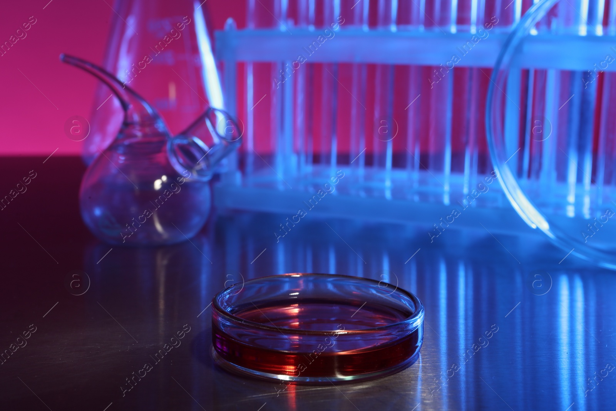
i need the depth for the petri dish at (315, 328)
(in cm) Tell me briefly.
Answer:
Roughly 53.5 cm from the viewpoint.
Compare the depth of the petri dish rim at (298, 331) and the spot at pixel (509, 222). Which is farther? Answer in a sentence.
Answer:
I think the spot at pixel (509, 222).
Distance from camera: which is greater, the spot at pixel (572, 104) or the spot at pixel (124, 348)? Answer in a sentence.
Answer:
My answer is the spot at pixel (572, 104).
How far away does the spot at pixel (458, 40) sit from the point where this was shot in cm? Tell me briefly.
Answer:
75.4 cm.
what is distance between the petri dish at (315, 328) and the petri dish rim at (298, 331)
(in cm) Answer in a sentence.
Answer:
The distance is about 5.9 cm.
